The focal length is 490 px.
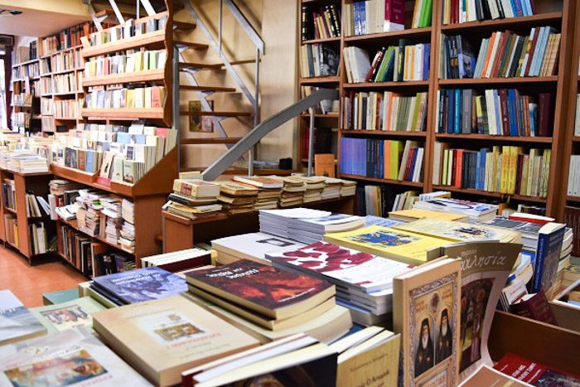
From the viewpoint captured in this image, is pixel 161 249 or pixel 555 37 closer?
pixel 555 37

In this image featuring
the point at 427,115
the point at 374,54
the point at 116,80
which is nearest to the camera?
the point at 427,115

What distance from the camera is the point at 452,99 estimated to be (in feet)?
10.6

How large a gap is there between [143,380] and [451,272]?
0.72m

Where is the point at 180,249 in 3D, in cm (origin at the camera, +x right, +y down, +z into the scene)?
(-60, 30, 267)

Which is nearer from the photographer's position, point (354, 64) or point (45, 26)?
point (354, 64)

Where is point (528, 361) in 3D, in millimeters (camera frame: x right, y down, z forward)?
(636, 449, 1313)

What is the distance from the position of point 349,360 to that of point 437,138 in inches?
108

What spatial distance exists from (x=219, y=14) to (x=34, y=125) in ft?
18.8

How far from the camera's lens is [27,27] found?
7723 millimetres

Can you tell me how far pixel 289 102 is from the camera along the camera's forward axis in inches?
181

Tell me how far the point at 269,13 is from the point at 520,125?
2698mm

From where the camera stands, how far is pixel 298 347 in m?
0.81

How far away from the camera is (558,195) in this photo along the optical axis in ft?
9.41

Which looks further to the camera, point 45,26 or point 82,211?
point 45,26

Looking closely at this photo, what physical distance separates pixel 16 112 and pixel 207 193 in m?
9.32

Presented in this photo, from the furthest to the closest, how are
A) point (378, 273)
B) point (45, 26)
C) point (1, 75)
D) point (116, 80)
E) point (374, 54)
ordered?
point (1, 75) → point (45, 26) → point (116, 80) → point (374, 54) → point (378, 273)

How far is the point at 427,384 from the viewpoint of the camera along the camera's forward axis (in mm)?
1060

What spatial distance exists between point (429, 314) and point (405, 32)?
2.76m

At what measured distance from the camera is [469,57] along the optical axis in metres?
3.20

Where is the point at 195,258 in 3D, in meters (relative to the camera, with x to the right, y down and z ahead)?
(-0.29, 0.20, 1.51)

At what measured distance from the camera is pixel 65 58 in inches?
304

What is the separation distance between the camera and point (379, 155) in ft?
12.1
